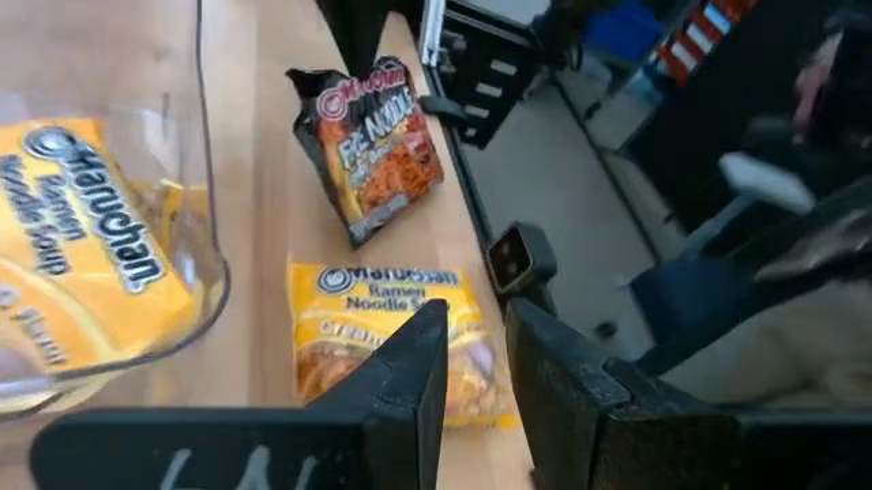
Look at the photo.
measured fingertip distance to the yellow Maruchan noodle packet seen at (96, 276) ... 15.6 cm
